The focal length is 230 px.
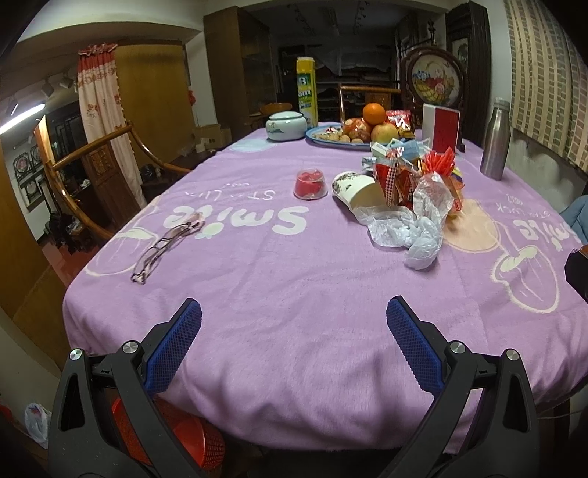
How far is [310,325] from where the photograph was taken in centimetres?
17.6

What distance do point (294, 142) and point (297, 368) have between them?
63.7cm

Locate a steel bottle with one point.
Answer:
(496, 140)

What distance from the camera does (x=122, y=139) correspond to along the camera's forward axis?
1.318 m

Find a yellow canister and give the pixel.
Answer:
[307, 92]

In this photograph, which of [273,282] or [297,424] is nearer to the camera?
[297,424]

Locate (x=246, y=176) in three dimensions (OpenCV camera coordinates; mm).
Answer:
(-101, -124, 456)

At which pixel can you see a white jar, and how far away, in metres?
(287, 125), 0.652 metres

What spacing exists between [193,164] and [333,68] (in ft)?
13.984

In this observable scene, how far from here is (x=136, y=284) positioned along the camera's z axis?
8.49 inches

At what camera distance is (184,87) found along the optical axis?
194.7cm

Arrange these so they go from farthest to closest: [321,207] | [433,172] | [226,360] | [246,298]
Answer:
[321,207] → [433,172] → [246,298] → [226,360]

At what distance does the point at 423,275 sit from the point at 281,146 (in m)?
0.552

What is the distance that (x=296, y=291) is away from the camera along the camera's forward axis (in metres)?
0.209

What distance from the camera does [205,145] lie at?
7.302 ft

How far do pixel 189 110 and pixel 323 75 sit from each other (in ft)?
11.843

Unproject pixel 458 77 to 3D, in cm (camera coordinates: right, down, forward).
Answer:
(55.8, -53.5, 47.0)

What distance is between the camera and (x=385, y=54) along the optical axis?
348.3 centimetres

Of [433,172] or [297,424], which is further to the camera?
[433,172]

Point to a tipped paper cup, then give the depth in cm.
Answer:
[362,193], 28.8 cm

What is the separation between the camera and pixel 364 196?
28.9cm

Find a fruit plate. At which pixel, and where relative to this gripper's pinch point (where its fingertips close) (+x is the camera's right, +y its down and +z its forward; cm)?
(353,136), offset (16.9, -31.8, 46.1)

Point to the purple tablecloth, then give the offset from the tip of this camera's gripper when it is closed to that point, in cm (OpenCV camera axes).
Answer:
(294, 287), offset (0.0, 1.5, 8.2)
